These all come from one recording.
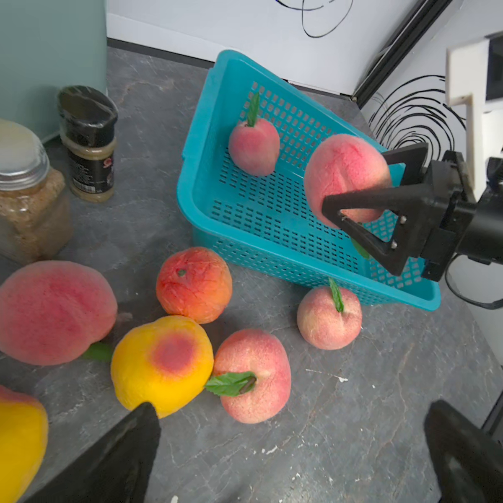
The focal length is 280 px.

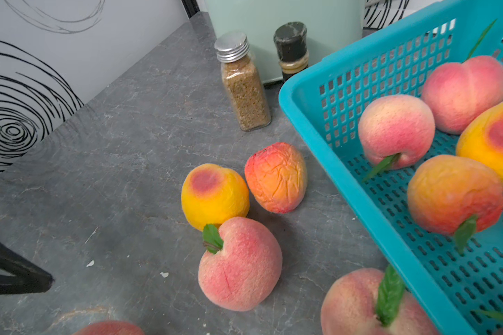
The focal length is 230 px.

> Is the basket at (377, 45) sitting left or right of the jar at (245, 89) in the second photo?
right
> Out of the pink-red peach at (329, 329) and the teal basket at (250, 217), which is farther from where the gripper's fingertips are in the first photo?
the teal basket
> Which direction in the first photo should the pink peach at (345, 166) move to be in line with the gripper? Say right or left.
left
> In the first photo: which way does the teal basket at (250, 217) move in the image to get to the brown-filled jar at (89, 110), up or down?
up
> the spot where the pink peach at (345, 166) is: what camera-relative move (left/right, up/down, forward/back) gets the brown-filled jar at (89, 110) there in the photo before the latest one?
right: 202 mm, then down: 44 mm, then back: 7 mm
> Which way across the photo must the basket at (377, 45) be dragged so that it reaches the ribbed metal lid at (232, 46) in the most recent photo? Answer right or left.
left
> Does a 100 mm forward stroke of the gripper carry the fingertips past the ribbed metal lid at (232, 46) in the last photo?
no
